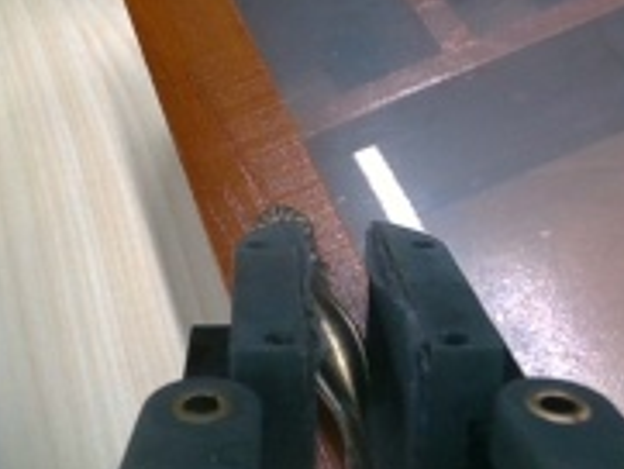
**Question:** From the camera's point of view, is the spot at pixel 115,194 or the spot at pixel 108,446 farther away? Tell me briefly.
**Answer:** Looks like the spot at pixel 115,194.

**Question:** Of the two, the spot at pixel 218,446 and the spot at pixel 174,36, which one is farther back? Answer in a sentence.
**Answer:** The spot at pixel 174,36 sits farther back.

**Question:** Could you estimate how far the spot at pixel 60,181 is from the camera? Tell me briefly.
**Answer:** 9.2 inches.

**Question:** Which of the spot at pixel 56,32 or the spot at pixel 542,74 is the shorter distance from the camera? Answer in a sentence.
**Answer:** The spot at pixel 542,74 sits closer.

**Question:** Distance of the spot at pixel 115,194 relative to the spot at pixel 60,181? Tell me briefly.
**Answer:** 0.8 inches

